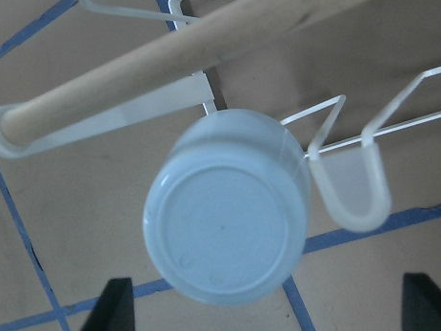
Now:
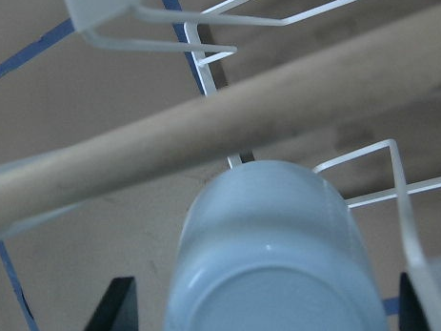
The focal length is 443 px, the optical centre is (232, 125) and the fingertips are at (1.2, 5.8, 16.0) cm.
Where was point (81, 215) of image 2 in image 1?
[82, 172]
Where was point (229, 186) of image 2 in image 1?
[201, 124]
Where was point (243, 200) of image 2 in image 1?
[209, 130]
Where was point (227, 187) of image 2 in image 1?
[200, 124]
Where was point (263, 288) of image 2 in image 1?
[215, 183]
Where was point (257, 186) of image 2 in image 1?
[221, 121]
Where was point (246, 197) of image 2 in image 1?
[211, 128]
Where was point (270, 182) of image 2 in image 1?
[229, 118]
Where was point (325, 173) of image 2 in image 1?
[289, 126]
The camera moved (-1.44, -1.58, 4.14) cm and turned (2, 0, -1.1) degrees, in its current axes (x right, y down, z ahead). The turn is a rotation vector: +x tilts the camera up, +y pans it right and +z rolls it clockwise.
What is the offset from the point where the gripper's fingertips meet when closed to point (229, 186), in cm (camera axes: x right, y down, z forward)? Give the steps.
Same point in image 1: (201, 124)
Lens distortion: small
With the camera's turn undone = (201, 124) rotated by (-2, 0, 1.1) degrees = (201, 139)
Shift in y = 139 - 186 = -47 px
Pixels from centre = 139 - 125 = 14 px
Depth = (focal length * move down - pixels from centre * move ahead) / shift = (443 * (-1.58) - 14 * 4.14) / (-47) = (-699.94 - 57.96) / (-47) = -757.9 / (-47) = 16.1 cm
Right of the camera = (x - centre x) * depth / focal length = (229 - 232) * 16.1 / 443 = -0.1 cm
Down from the camera = (y - centre y) * depth / focal length = (186 - 125) * 16.1 / 443 = 2.2 cm
Offset = (right, down, depth) - fingertips = (-0.1, 2.2, 16.1) - (1.2, 5.8, 16.0) = (-1.3, -3.6, 0.1) cm
Between the fingers? no
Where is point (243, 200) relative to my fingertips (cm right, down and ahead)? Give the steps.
Same point in image 1: (209, 130)
Lens distortion: small
With the camera's turn undone = (209, 130) rotated by (-2, 0, 1.1) degrees = (209, 145)
Shift in y = 145 - 200 = -55 px
Pixels from centre = 145 - 125 = 20 px
Depth = (focal length * move down - pixels from centre * move ahead) / shift = (443 * (-1.58) - 20 * 4.14) / (-55) = (-699.94 - 82.8) / (-55) = -782.74 / (-55) = 14.2 cm
Right of the camera = (x - centre x) * depth / focal length = (243 - 232) * 14.2 / 443 = 0.4 cm
Down from the camera = (y - centre y) * depth / focal length = (200 - 125) * 14.2 / 443 = 2.4 cm
Offset = (right, down, depth) - fingertips = (0.4, 2.4, 14.2) - (1.2, 5.8, 16.0) = (-0.8, -3.4, -1.8) cm
Between the fingers? no
